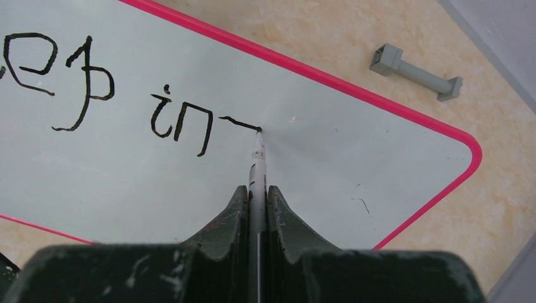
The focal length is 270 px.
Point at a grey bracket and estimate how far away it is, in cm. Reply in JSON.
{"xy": [387, 63], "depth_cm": 39.3}
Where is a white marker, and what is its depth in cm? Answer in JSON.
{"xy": [257, 198], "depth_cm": 11.4}
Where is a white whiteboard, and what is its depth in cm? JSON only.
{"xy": [107, 183], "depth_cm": 25.1}
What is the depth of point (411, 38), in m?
0.43
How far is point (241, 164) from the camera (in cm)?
21.1
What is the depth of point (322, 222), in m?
0.24
